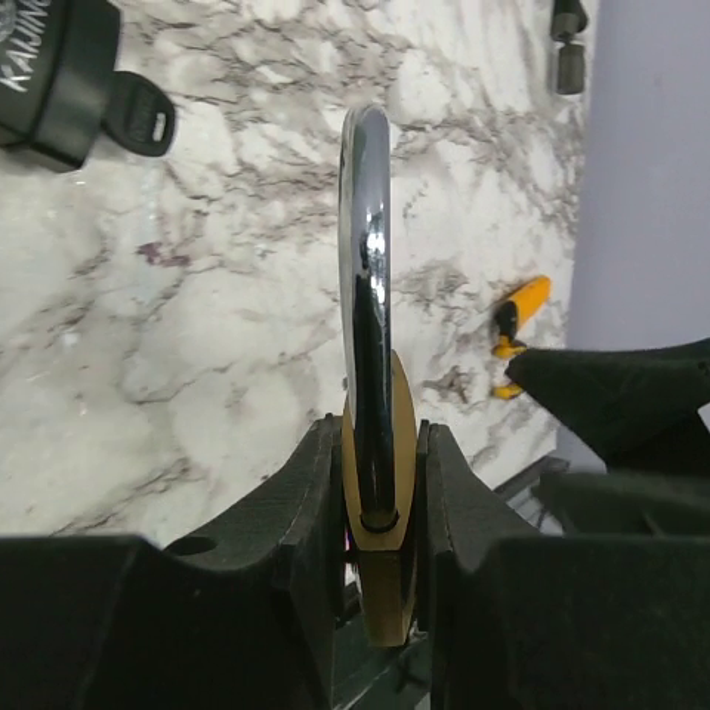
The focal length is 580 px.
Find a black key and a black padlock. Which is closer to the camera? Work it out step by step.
Black key: pixel (139, 114), depth ≈ 20.4 cm
Black padlock: pixel (25, 77), depth ≈ 16.5 cm
Compare the depths: 16.5 < 20.4
Closer: black padlock
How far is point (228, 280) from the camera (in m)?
0.271
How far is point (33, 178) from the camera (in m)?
0.194
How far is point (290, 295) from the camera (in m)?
0.308
